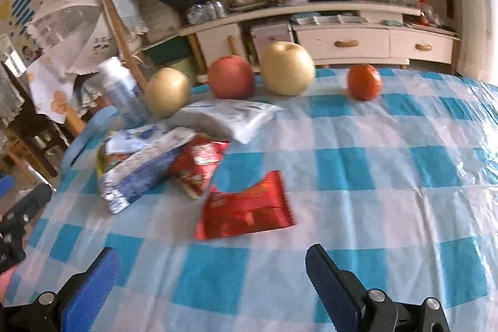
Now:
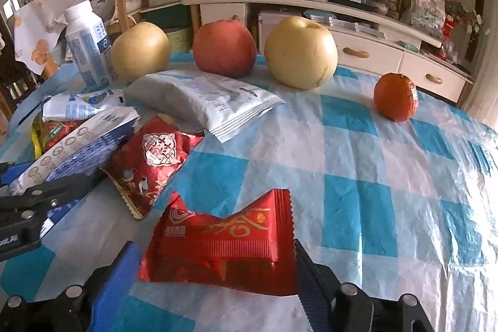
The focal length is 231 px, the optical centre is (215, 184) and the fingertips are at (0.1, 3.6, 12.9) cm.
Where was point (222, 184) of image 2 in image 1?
[251, 169]
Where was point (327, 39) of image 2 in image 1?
[302, 55]
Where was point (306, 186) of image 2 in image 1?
[304, 159]
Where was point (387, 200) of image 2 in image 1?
[362, 156]
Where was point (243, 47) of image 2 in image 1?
[244, 75]
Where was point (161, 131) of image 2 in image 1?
[202, 143]
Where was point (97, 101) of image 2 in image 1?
[147, 135]
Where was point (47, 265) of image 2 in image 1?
[138, 245]
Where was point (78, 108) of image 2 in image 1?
[134, 144]
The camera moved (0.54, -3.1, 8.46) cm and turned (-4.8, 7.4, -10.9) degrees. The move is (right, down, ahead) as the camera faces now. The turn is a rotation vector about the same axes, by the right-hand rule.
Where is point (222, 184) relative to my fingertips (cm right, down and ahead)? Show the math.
In image 1: (251, 169)
Lens distortion: small
With the camera's turn undone = (251, 169) rotated by (4.8, -7.4, 10.9) degrees = (225, 154)
Parallax in y = 154 − 184 = -30 px
Pixels from centre = 154 − 184 = -30 px
Depth = (focal length × move down − pixels from centre × move ahead) / parallax = (231 × (-3.1) − (-30) × 8.46) / (-30) = (-716.1 − (-253.8)) / (-30) = -462.3 / (-30) = 15.4 cm
Right of the camera = (x − centre x) × depth / focal length = (222 − 215) × 15.4 / 231 = 0.5 cm
Down from the camera = (y − centre y) × depth / focal length = (184 − 184) × 15.4 / 231 = 0.0 cm
From the fingertips = (right, down, depth) − fingertips = (0.5, 0.0, 15.4) − (0.1, 3.6, 12.9) = (0.4, -3.6, 2.5) cm
Between the fingers? no
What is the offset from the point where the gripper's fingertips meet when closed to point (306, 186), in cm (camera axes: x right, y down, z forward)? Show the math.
In image 1: (304, 159)
Lens distortion: small
With the camera's turn undone = (304, 159) rotated by (4.8, -7.4, 10.9) degrees = (277, 155)
Parallax in y = 155 − 186 = -31 px
Pixels from centre = 155 − 184 = -29 px
Depth = (focal length × move down − pixels from centre × move ahead) / parallax = (231 × (-3.1) − (-29) × 8.46) / (-31) = (-716.1 − (-245.34)) / (-31) = -470.76 / (-31) = 15.2 cm
Right of the camera ≈ 6.4 cm
Down from the camera ≈ 0.1 cm
From the fingertips = (right, down, depth) − fingertips = (6.4, 0.1, 15.2) − (0.1, 3.6, 12.9) = (6.3, -3.5, 2.3) cm
Between the fingers? no
